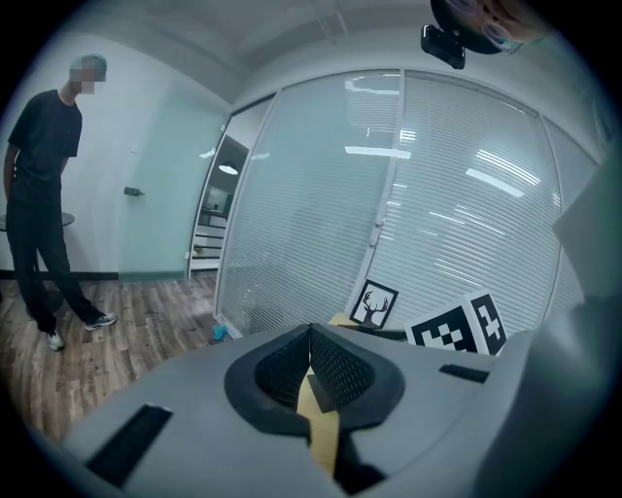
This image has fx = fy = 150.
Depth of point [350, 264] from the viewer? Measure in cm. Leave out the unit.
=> 70.5
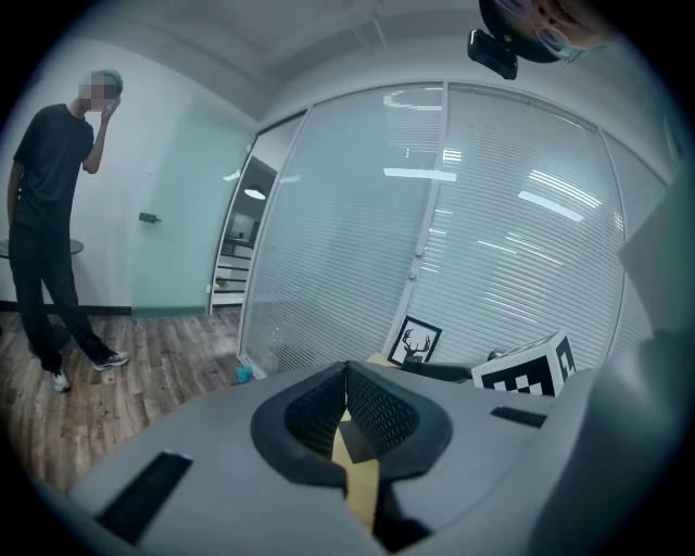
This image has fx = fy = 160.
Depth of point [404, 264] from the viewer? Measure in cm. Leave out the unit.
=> 68.3
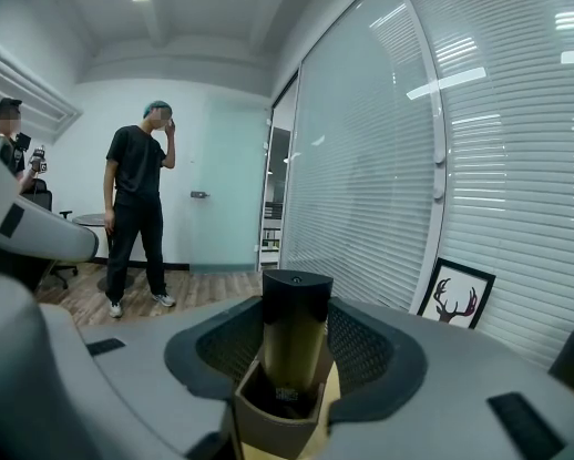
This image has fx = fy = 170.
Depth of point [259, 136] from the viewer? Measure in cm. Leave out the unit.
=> 206.9
